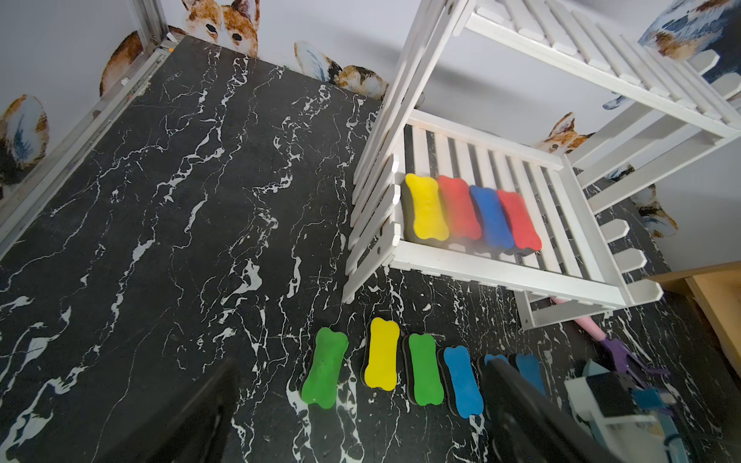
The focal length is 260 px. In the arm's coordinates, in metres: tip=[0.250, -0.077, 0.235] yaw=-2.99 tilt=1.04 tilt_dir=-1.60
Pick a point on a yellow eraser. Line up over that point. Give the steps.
Yellow eraser: at (379, 375)
Going straight down, the gripper lands at: (299, 387)
Gap right in the image ≈ 0.088 m
Gap up in the image ≈ 0.012 m
Image right, in the arm's axes = (cos(yaw), sin(yaw)) = (cos(-2.99), sin(-2.99)) = (-0.989, -0.151)
Image up, in the arm's axes = (-sin(yaw), cos(yaw)) = (0.151, -0.989)
Move = gap right × image right + gap up × image up = 0.088 × (-0.989, -0.151) + 0.012 × (0.151, -0.989) = (-0.085, -0.025) m
New position = tip + move = (0.250, -0.077) + (-0.085, -0.025) = (0.165, -0.102) m
Distance to move = √((-0.085)² + (-0.025)²) = 0.089 m
Lined up before the move (within 0.02 m)? 0.089 ≥ 0.02, so no
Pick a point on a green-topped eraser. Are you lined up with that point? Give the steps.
Green-topped eraser: at (330, 344)
Going straight down, the gripper lands at: (299, 387)
Gap right in the image ≈ 0.028 m
Gap up in the image ≈ 0.039 m
Image right, in the arm's axes = (cos(yaw), sin(yaw)) = (cos(-2.99), sin(-2.99)) = (-0.989, -0.151)
Image up, in the arm's axes = (-sin(yaw), cos(yaw)) = (0.151, -0.989)
Move = gap right × image right + gap up × image up = 0.028 × (-0.989, -0.151) + 0.039 × (0.151, -0.989) = (-0.022, -0.043) m
New position = tip + move = (0.250, -0.077) + (-0.022, -0.043) = (0.228, -0.120) m
Distance to move = √((-0.022)² + (-0.043)²) = 0.048 m
Lined up (within 0.02 m)? 0.048 ≥ 0.02, so no
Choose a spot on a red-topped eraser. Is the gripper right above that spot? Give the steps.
Red-topped eraser: at (461, 220)
Going straight down, the gripper lands at: (299, 387)
Gap right in the image ≈ 0.124 m
Gap up in the image ≈ 0.130 m
Image right, in the arm's axes = (cos(yaw), sin(yaw)) = (cos(-2.99), sin(-2.99)) = (-0.989, -0.151)
Image up, in the arm's axes = (-sin(yaw), cos(yaw)) = (0.151, -0.989)
Move = gap right × image right + gap up × image up = 0.124 × (-0.989, -0.151) + 0.130 × (0.151, -0.989) = (-0.103, -0.147) m
New position = tip + move = (0.250, -0.077) + (-0.103, -0.147) = (0.147, -0.224) m
Distance to move = √((-0.103)² + (-0.147)²) = 0.179 m
Lined up (within 0.02 m)? 0.179 ≥ 0.02, so no
